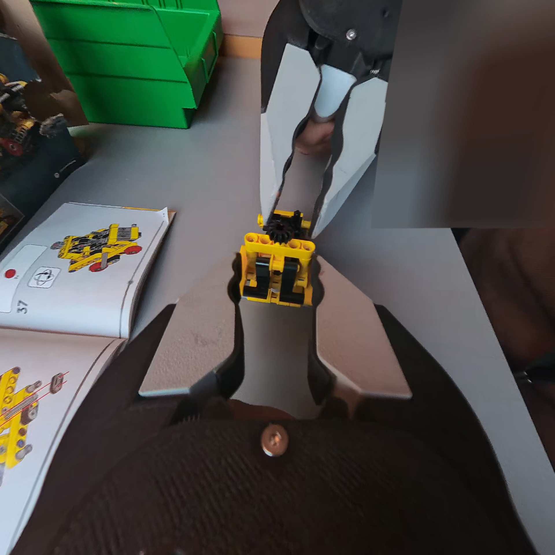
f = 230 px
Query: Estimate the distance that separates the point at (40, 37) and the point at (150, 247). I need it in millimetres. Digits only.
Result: 181
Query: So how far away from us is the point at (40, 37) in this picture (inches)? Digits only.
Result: 7.1
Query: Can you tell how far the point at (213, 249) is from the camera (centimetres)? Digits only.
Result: 20.1
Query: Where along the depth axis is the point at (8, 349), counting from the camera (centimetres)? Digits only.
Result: 14.0
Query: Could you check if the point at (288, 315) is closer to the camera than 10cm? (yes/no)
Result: no
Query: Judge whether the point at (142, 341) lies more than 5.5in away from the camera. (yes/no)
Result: no
